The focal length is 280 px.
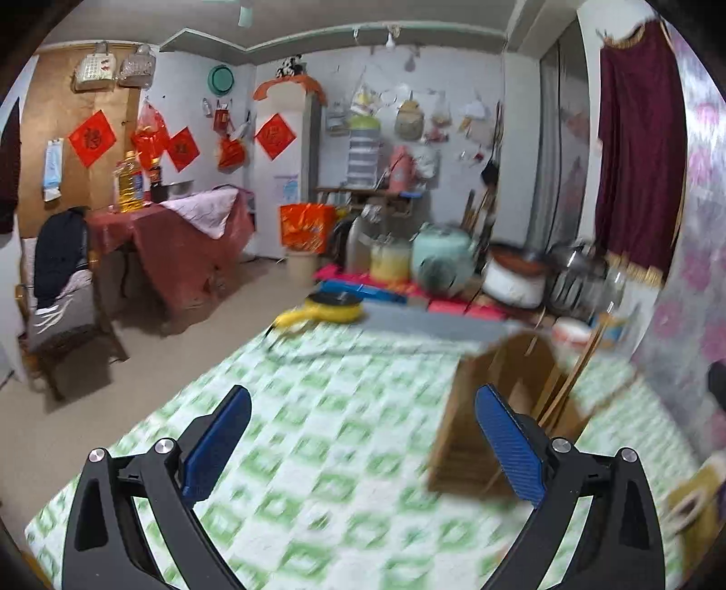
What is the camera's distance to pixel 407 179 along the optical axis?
6.333 ft

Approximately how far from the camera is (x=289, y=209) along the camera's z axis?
6.365 ft

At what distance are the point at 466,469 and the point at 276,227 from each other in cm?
254.0

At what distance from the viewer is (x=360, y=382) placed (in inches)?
18.04

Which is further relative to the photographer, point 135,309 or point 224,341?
point 135,309

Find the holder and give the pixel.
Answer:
(513, 400)

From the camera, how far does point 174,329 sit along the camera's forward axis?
1421 mm

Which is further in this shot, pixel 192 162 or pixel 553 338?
pixel 192 162

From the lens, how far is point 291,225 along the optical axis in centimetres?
196.2

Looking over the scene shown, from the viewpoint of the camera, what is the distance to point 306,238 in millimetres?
1958

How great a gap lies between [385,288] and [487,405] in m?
0.878

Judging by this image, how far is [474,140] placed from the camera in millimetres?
1897

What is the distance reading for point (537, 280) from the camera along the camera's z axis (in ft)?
2.581

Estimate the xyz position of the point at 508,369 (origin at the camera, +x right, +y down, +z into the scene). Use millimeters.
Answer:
(147, 61, 254)

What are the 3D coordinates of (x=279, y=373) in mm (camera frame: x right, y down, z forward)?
(-147, 111, 462)

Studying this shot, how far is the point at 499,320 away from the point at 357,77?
8.058ft

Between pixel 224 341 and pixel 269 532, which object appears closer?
pixel 269 532

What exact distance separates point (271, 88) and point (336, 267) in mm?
2056
